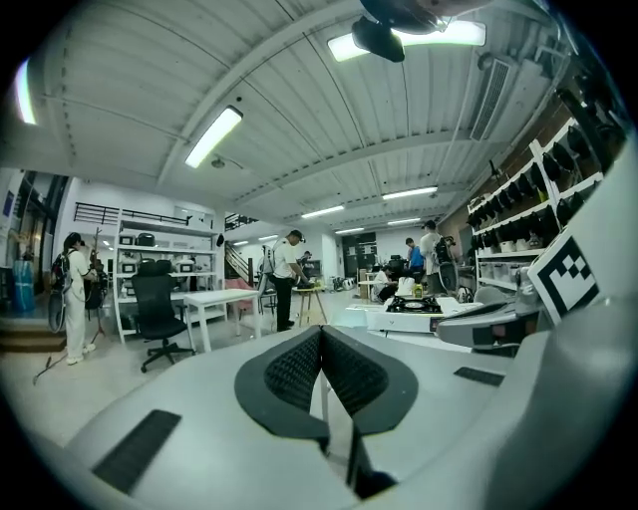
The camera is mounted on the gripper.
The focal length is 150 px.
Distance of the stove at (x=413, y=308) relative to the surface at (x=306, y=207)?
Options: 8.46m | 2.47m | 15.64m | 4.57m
4.57m
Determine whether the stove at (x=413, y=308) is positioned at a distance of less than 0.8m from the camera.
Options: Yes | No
Yes
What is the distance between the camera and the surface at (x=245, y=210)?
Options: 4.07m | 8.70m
4.07m
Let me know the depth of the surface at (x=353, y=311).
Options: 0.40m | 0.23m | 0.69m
0.69m
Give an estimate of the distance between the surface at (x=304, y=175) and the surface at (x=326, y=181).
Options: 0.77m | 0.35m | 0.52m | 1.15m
0.77m
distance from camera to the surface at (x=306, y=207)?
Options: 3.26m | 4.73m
4.73m
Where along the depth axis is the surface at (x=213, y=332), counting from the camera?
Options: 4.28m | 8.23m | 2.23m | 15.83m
2.23m
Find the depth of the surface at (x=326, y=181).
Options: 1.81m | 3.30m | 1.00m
3.30m
